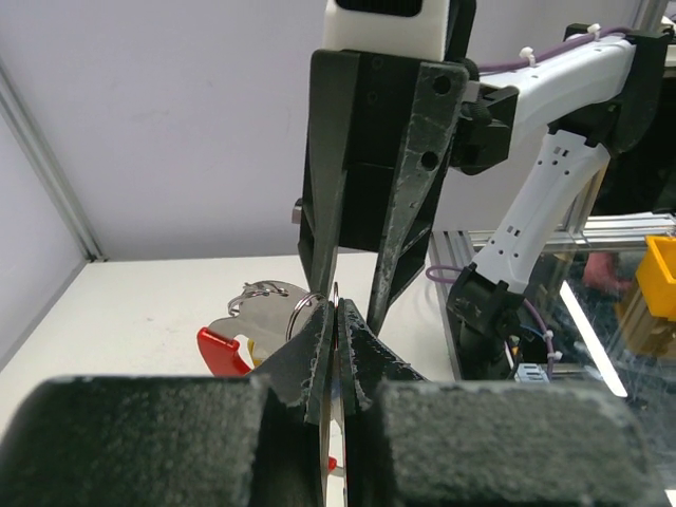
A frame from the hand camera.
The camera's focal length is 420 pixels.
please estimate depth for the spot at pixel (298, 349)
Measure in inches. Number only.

3.8

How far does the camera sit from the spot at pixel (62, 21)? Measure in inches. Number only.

24.6

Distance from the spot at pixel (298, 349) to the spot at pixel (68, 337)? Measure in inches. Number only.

29.9

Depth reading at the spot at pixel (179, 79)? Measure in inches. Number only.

26.2

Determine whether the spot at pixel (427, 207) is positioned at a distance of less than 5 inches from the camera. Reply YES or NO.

NO

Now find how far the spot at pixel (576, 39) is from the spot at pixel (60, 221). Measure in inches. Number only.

36.1

